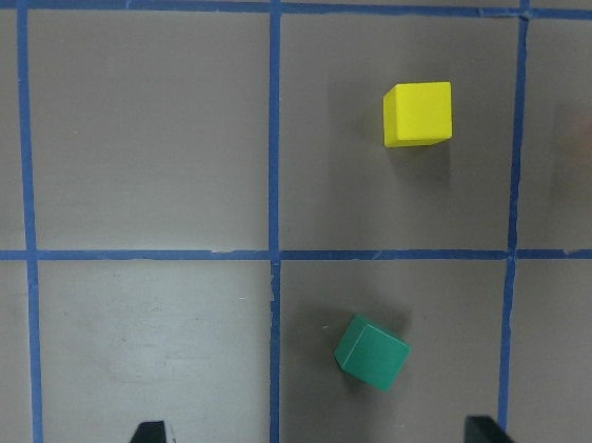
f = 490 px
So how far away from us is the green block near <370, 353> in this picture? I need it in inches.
17.7
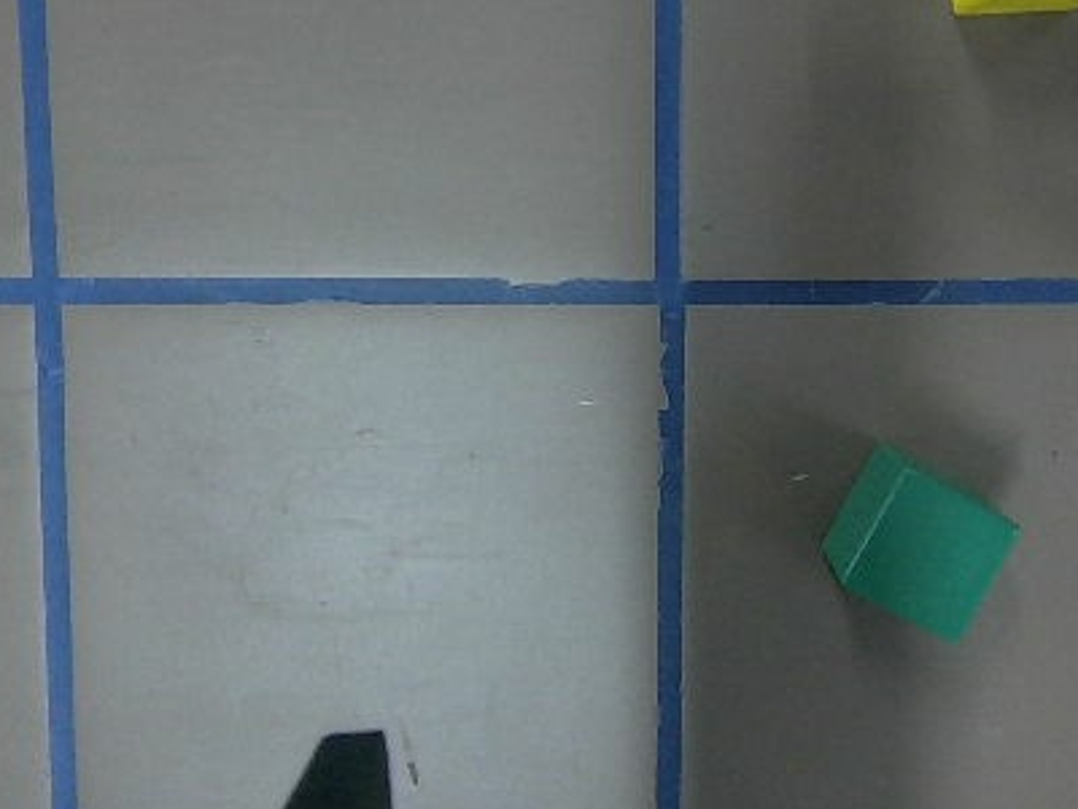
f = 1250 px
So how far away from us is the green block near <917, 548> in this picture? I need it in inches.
17.7
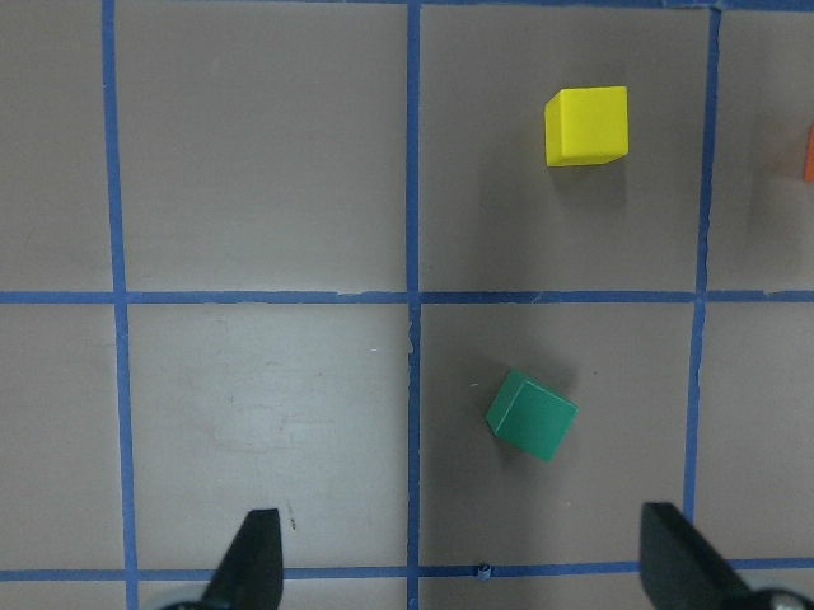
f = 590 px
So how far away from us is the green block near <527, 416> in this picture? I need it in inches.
17.7
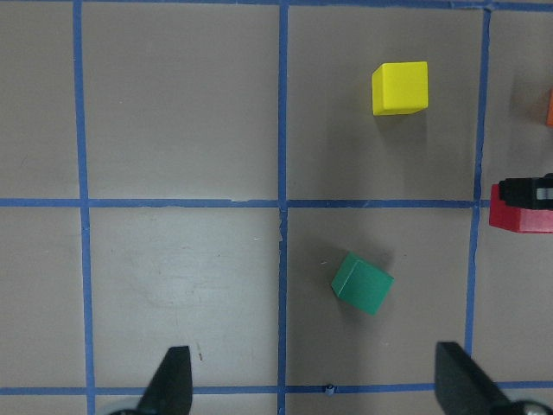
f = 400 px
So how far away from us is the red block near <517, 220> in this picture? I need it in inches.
16.3
